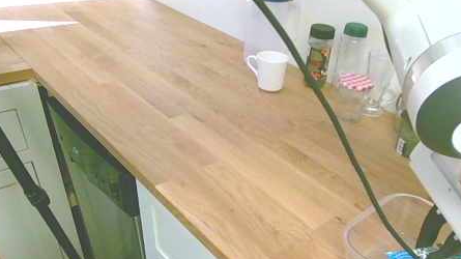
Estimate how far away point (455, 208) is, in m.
0.461
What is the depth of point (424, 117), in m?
0.316
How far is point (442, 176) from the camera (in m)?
0.473
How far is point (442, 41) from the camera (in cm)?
31.8
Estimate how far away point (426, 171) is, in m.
0.498
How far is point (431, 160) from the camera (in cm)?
48.7
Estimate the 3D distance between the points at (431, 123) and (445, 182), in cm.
17.9
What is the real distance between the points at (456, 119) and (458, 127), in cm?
0.8
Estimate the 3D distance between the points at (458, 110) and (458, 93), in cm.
1.2
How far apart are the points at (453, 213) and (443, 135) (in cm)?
18.3
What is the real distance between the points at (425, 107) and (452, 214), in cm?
20.2
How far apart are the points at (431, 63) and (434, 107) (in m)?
0.037
